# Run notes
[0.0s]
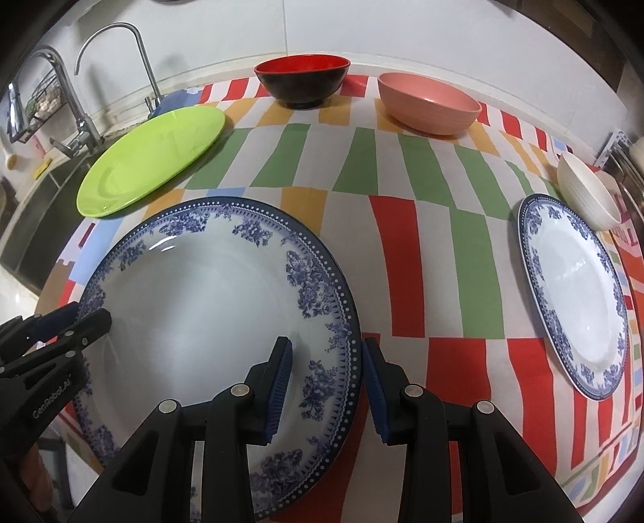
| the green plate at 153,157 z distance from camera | 0.210 m |
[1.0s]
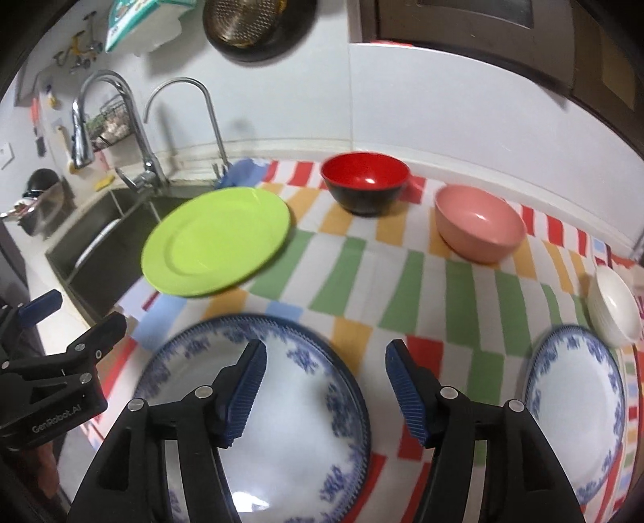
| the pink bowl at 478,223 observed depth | 0.273 m |
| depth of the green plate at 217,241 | 0.293 m |
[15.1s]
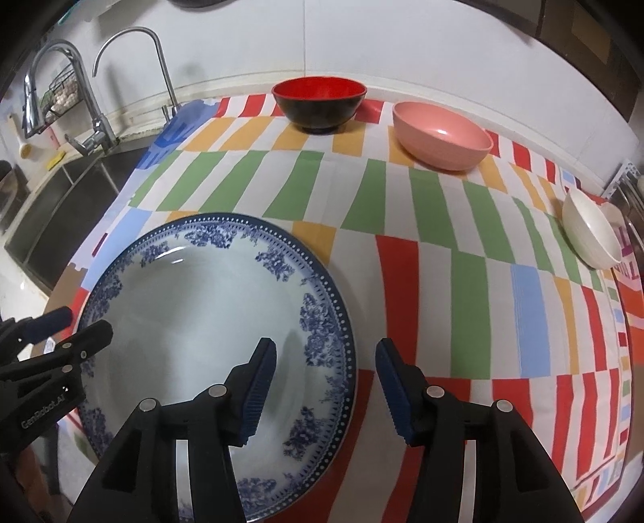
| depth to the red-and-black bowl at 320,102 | 0.208 m |
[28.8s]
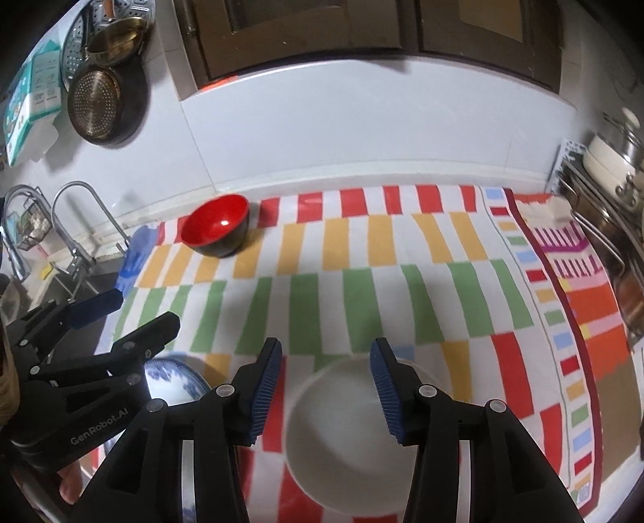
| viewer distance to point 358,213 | 0.370 m |
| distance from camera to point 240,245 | 0.364 m |
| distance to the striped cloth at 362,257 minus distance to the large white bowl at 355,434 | 0.133 m |
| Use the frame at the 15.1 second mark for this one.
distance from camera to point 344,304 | 0.132 m |
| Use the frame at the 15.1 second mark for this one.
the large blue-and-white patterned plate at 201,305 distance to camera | 0.151 m |
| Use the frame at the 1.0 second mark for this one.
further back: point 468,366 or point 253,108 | point 253,108 |
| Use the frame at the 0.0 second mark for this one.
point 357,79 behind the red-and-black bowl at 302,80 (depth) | 0.080 m |
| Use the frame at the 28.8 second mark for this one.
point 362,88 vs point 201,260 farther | point 201,260 |
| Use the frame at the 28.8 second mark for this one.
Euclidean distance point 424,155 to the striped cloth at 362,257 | 0.216 m |
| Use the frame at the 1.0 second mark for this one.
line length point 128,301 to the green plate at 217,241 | 0.152 m |
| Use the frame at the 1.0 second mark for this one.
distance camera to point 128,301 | 0.252 m |
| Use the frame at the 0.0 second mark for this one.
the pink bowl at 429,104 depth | 0.173 m |
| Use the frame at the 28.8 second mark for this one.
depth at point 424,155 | 0.354 m |
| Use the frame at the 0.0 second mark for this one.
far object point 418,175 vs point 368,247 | point 418,175 |
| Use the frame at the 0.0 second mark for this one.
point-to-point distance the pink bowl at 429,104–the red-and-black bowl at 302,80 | 0.129 m |
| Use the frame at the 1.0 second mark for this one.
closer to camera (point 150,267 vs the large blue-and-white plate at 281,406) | the large blue-and-white plate at 281,406 |
